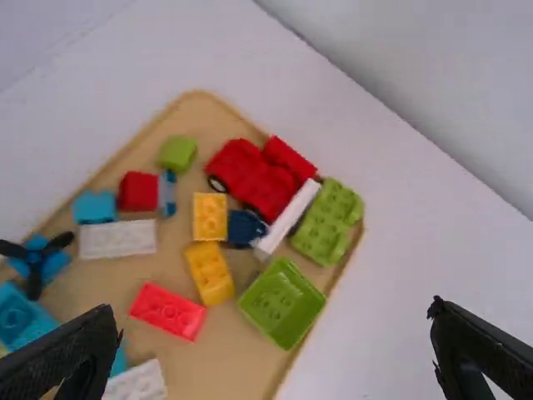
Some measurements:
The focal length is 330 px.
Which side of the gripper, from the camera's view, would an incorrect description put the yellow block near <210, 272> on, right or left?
right
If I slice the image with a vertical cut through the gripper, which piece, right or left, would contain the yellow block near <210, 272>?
left
